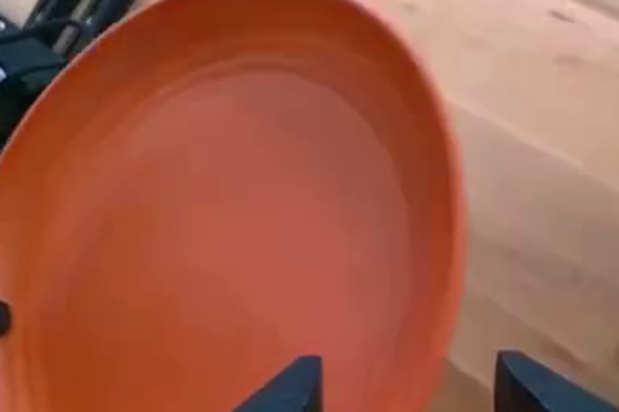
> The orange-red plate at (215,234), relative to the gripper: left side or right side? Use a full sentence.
In this image, the orange-red plate at (215,234) sits on the gripper's left.
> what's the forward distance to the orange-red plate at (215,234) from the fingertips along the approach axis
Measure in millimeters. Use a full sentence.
The fingertips would come level with the orange-red plate at (215,234) after a forward move of 103 millimeters.
